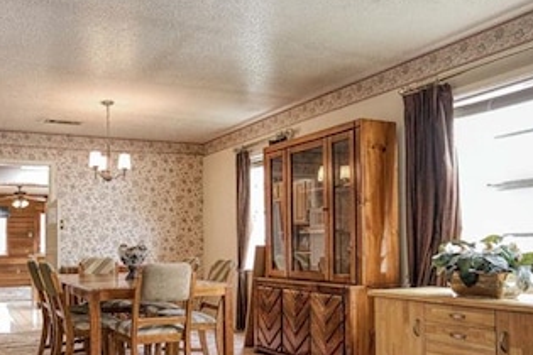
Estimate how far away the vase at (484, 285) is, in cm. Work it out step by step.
Opposite edges: (448, 286), (518, 285)
Physical size ≈ 36.4 cm
Size in pixels = √((518 - 448)² + (286 - 285)²) = 70 px
Focal length ≈ 570 px
Distance from the camera = focal length × physical size / size in pixels = 570 × 36.4 / 70 = 296.4 cm
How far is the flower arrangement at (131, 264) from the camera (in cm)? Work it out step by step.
Opposite edges: (132, 244), (132, 279)
Physical size ≈ 28.1 cm
Size in pixels = 279 - 244 = 35 px
Distance from the camera = focal length × physical size / size in pixels = 570 × 28.1 / 35 = 457.6 cm
